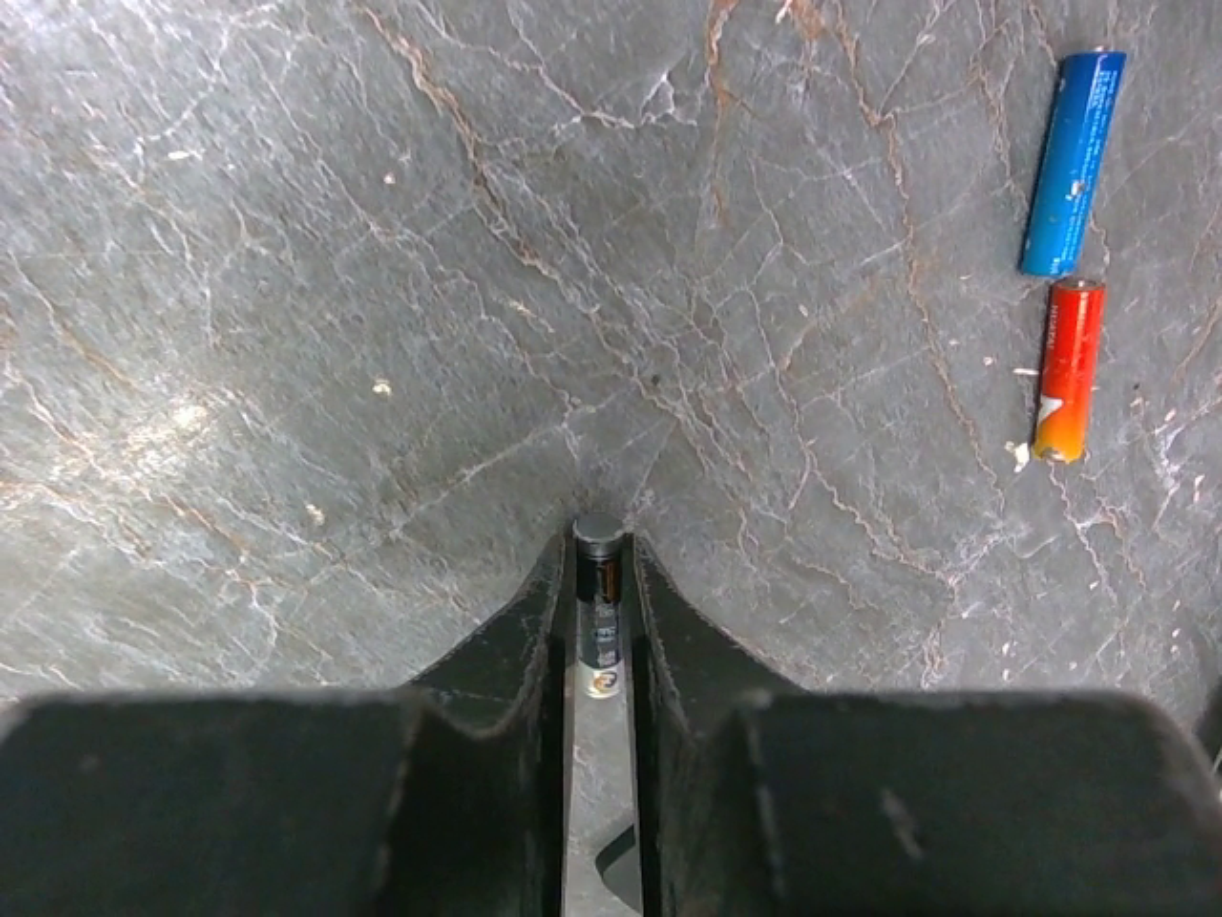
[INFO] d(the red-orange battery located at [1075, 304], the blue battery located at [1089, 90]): 1.7in
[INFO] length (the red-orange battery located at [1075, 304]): 1.7in
